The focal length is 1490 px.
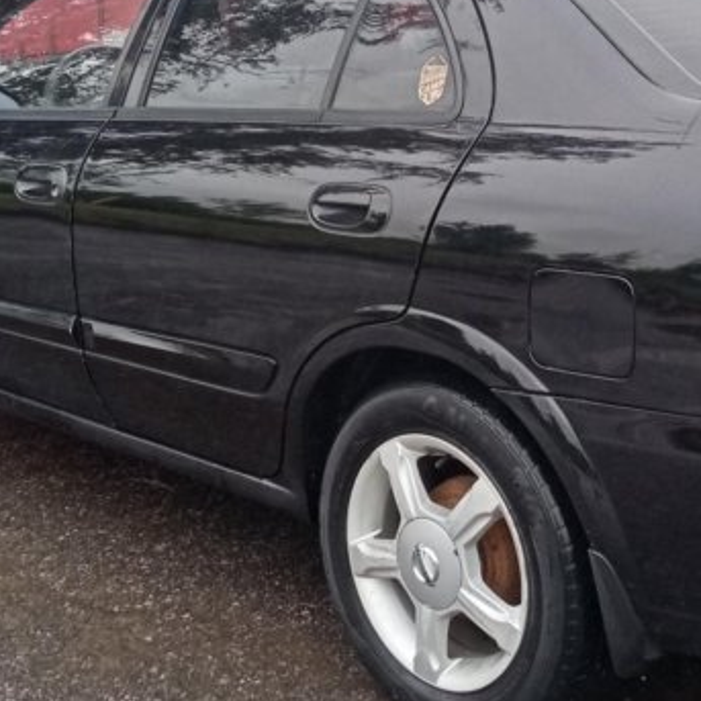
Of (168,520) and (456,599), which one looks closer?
(456,599)

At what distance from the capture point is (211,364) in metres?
3.07

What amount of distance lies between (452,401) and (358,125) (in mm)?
574

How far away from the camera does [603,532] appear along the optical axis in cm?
236

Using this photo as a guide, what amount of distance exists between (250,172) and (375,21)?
0.38 metres

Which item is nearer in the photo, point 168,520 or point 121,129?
point 121,129

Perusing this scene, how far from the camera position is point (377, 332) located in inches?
104

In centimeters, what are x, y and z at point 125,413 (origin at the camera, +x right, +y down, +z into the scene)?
(-50, 14, 338)

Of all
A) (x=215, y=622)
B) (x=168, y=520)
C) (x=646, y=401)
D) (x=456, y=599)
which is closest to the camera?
(x=646, y=401)

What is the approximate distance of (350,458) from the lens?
2.79m

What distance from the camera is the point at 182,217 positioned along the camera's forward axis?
3056 mm

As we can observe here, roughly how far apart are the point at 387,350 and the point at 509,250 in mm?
403

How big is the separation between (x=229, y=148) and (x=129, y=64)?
0.49 meters

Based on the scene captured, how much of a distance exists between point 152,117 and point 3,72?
0.78 metres

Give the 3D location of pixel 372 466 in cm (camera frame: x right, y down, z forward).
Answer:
(4, 21, 278)

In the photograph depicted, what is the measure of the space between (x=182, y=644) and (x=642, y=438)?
4.25 feet

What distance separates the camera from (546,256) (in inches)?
92.3

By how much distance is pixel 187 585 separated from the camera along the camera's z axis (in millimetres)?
3469

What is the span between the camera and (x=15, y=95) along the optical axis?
373 centimetres

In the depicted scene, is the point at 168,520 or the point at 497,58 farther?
the point at 168,520

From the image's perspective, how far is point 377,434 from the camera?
2723 millimetres

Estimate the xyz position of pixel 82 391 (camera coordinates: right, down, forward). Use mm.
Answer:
(-608, 90, 3478)

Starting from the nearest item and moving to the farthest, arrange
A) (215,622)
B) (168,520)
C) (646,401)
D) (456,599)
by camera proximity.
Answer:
(646,401) < (456,599) < (215,622) < (168,520)
